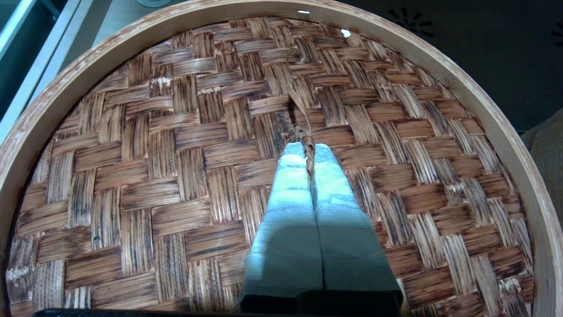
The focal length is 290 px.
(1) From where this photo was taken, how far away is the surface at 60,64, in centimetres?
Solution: Approx. 33.3 cm.
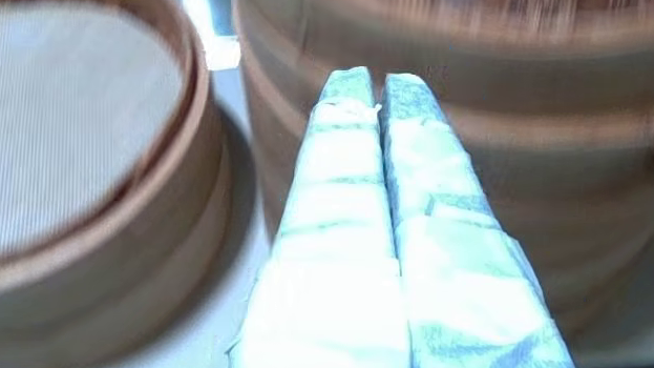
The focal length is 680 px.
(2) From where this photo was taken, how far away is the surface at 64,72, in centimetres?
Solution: Approx. 47.3 cm.
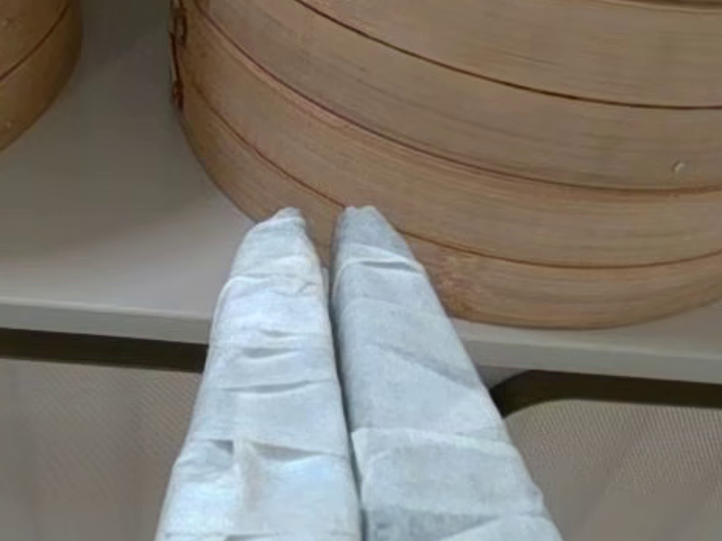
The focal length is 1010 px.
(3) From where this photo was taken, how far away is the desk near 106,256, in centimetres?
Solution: Approx. 30.1 cm.
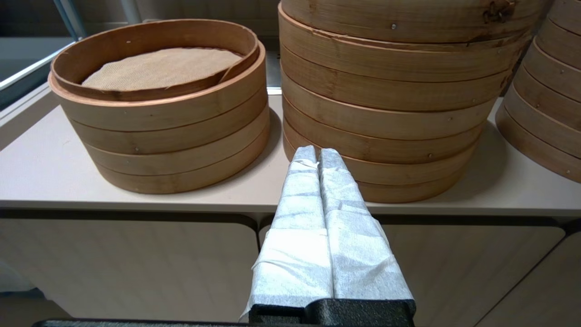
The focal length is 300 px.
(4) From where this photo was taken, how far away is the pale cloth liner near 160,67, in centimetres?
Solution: Approx. 46.0 cm.
